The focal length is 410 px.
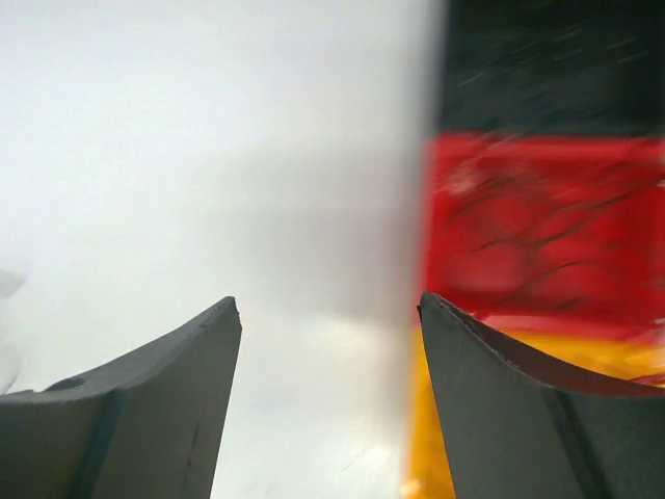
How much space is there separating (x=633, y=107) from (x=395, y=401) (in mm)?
293

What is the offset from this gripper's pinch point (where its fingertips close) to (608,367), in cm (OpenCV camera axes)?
(16.6, 5.0, 9.2)

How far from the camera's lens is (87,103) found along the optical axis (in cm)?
38.5

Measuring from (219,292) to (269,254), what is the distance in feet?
0.188

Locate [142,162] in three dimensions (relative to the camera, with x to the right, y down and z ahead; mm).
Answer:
(-177, -86, 375)

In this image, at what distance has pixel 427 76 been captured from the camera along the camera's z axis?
0.335 metres

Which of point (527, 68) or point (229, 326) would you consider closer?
point (229, 326)

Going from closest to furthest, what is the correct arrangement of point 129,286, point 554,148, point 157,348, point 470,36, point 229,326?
point 157,348
point 229,326
point 554,148
point 470,36
point 129,286

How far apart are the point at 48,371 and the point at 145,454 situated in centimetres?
39.9

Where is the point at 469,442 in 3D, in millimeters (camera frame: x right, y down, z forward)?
(33, 46, 99)

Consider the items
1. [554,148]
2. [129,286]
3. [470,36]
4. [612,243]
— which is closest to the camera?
[554,148]

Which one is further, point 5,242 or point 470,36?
point 5,242

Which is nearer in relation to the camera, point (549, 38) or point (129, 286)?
point (549, 38)

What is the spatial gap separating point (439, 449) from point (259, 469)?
0.162m

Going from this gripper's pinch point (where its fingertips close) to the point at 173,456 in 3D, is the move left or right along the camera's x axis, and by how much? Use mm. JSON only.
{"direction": "left", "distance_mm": 33}

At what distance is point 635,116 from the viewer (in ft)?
0.998

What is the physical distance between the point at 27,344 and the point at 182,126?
0.260m

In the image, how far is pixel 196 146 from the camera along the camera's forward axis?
36.6cm

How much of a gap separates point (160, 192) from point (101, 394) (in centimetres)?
34.0

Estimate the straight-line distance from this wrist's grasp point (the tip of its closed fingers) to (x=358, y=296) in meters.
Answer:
0.193

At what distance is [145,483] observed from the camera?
0.076 m

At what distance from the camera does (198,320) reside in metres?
0.116

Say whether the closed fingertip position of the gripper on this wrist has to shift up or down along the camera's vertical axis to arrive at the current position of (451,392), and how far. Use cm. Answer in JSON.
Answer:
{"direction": "down", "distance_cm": 2.1}

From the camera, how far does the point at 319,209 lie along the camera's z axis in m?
0.347

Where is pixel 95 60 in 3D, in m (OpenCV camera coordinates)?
(-0.229, -0.186, 0.385)

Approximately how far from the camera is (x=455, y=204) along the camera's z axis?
323mm

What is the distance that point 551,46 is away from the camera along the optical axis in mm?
314
